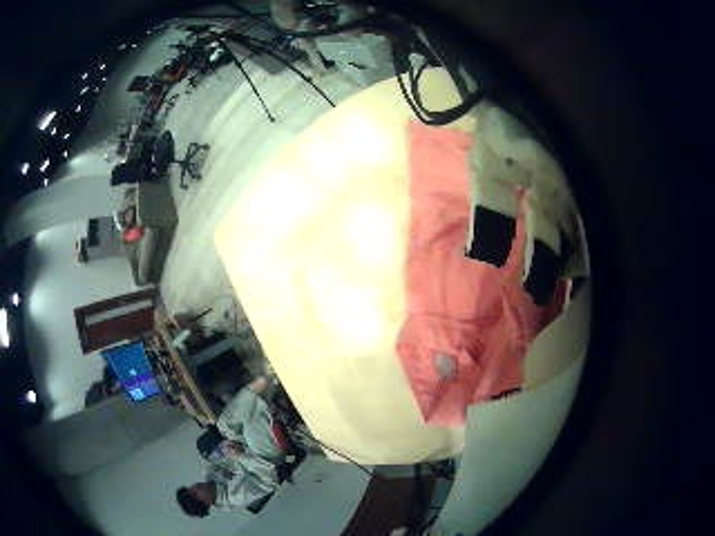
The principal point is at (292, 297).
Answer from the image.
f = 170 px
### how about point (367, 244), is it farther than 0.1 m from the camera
Yep

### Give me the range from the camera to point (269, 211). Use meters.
0.297 m

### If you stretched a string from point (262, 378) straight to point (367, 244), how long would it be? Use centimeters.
106.3 cm

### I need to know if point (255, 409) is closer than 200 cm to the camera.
Yep

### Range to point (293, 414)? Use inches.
56.0 in

